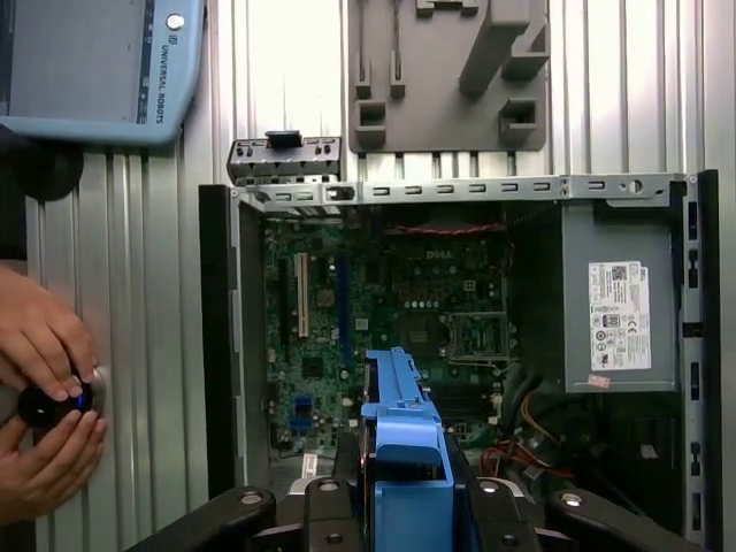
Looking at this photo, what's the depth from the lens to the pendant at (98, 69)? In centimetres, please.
Approx. 46.3 cm.
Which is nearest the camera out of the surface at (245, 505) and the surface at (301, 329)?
The surface at (245, 505).
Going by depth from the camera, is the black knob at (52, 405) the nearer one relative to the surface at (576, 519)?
No.
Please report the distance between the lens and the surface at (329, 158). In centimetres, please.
Approx. 35.3 cm.
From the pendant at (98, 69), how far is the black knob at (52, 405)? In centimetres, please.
Approx. 34.6 cm.
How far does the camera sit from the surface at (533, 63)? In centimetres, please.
Approx. 44.5 cm.
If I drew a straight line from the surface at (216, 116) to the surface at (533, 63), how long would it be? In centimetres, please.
Approx. 33.1 cm.
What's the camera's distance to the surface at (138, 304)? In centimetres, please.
Approx. 49.5 cm.
